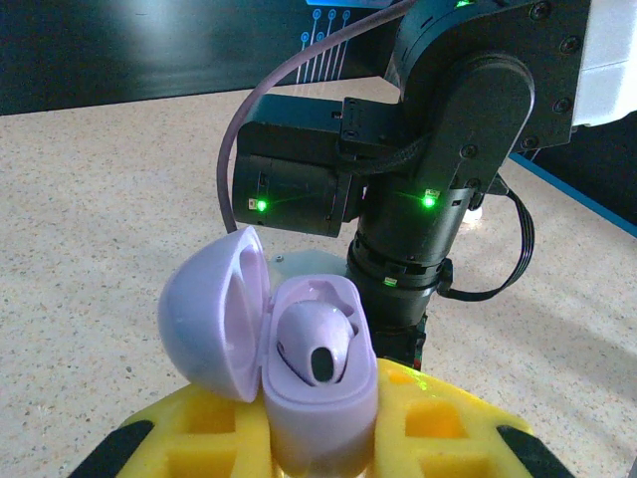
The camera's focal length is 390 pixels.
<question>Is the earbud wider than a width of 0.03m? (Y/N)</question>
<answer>N</answer>
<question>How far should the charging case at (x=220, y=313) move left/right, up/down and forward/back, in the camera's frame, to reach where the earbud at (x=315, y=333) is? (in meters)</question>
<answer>right: 0.014m / down: 0.004m / forward: 0.005m</answer>
